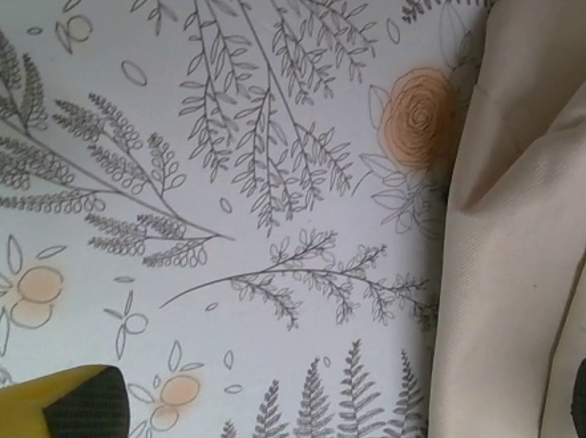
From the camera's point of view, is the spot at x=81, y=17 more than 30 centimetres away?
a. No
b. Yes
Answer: a.
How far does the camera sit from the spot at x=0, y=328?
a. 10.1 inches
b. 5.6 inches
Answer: b.
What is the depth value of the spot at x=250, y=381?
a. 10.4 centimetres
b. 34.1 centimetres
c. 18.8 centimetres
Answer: c.
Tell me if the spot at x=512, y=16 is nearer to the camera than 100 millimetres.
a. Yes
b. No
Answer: b.
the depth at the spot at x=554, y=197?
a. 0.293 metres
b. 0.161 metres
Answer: b.
